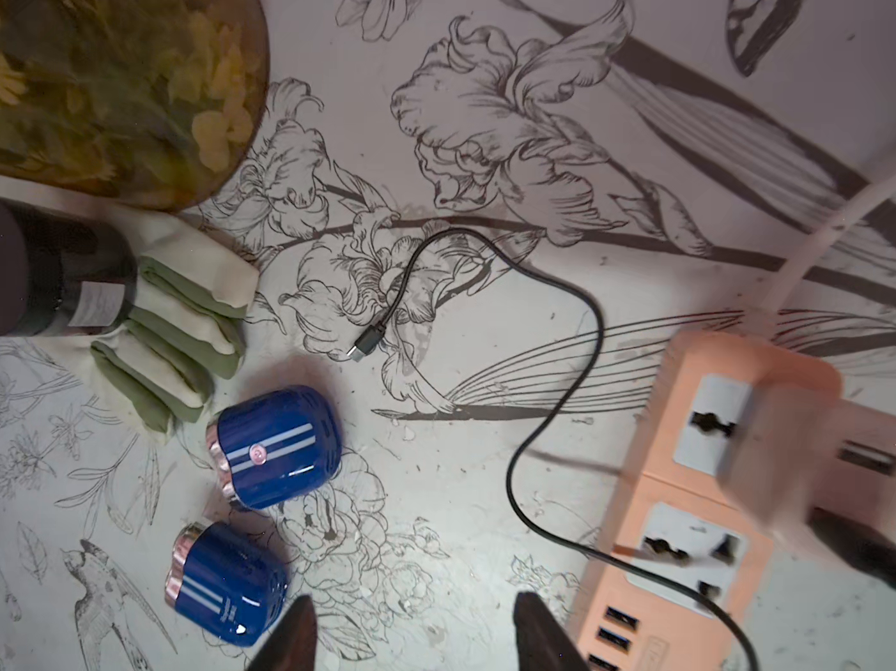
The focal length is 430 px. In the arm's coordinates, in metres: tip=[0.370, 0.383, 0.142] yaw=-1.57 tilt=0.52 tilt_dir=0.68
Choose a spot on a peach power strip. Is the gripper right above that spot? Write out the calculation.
Peach power strip: pixel (653, 642)
Spot straight below the gripper: (504, 468)
Error right in the picture: about 0.064 m
Error up in the picture: about -0.053 m
Picture right, in the arm's axes = (cos(yaw), sin(yaw)) = (cos(-1.57), sin(-1.57)) = (0.001, -1.000)
Picture up, in the arm's axes = (-sin(yaw), cos(yaw)) = (1.000, 0.001)
Move = error right * picture right + error up * picture up = 0.064 * (0.001, -1.000) + (-0.053) * (1.000, 0.001) = (-0.053, -0.064) m
New position = tip + move = (0.370, 0.383) + (-0.053, -0.064) = (0.317, 0.319) m
Length of the move = sqrt((-0.053)^2 + (-0.064)^2) = 0.083 m
Lined up (within 0.02 m)? 0.083 >= 0.02, so no
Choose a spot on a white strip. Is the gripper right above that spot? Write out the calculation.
White strip: pixel (240, 453)
Spot straight below the gripper: (504, 468)
Error right in the picture: about -0.132 m
Error up in the picture: about 0.003 m
Picture right, in the arm's axes = (cos(yaw), sin(yaw)) = (cos(-1.57), sin(-1.57)) = (0.001, -1.000)
Picture up, in the arm's axes = (-sin(yaw), cos(yaw)) = (1.000, 0.001)
Move = error right * picture right + error up * picture up = -0.132 * (0.001, -1.000) + 0.003 * (1.000, 0.001) = (0.003, 0.132) m
New position = tip + move = (0.370, 0.383) + (0.003, 0.132) = (0.373, 0.515) m
Length of the move = sqrt(0.003^2 + 0.132^2) = 0.132 m
Lined up (within 0.02 m)? 0.132 >= 0.02, so no
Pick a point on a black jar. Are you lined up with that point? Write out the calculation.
Black jar: pixel (39, 267)
Spot straight below the gripper: (504, 468)
Error right in the picture: about -0.229 m
Error up in the picture: about 0.093 m
Picture right, in the arm's axes = (cos(yaw), sin(yaw)) = (cos(-1.57), sin(-1.57)) = (0.001, -1.000)
Picture up, in the arm's axes = (-sin(yaw), cos(yaw)) = (1.000, 0.001)
Move = error right * picture right + error up * picture up = -0.229 * (0.001, -1.000) + 0.093 * (1.000, 0.001) = (0.093, 0.229) m
New position = tip + move = (0.370, 0.383) + (0.093, 0.229) = (0.463, 0.612) m
Length of the move = sqrt(0.093^2 + 0.229^2) = 0.247 m
Lined up (within 0.02 m)? 0.247 >= 0.02, so no
